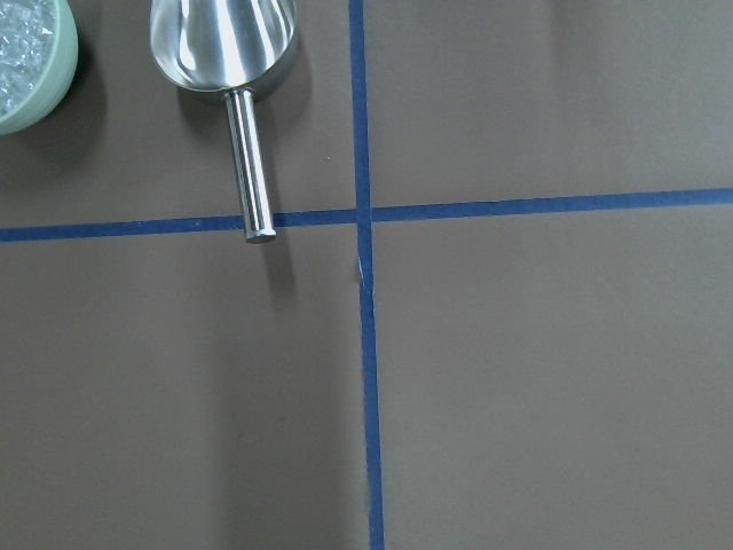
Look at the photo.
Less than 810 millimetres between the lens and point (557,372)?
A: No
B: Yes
B
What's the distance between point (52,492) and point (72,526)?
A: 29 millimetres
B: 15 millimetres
A
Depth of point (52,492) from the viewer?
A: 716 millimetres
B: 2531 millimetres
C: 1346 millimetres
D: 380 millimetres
D
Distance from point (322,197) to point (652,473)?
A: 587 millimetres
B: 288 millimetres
B
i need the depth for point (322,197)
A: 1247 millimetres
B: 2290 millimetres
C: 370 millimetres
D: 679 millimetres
C
